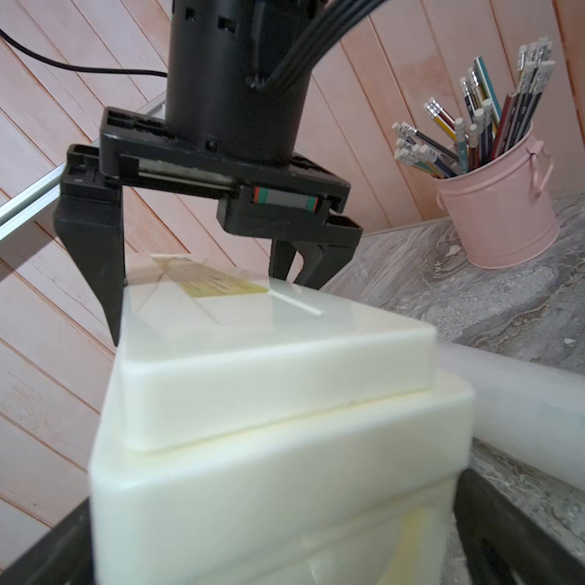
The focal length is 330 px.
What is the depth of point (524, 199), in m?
0.31
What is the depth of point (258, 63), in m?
0.10
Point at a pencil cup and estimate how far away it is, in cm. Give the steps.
Position in the image: (496, 202)
Opposite edges: (486, 164), (535, 256)
Size in pixels = √((535 − 486)² + (256 − 164)²) = 104 px
Actual size ≈ 10.7 cm
Depth = focal length × actual size ÷ size in pixels = 330 × 10.7 ÷ 104 = 34.0 cm
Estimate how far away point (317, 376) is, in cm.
6.4
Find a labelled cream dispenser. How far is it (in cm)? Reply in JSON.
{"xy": [291, 388], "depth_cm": 6.2}
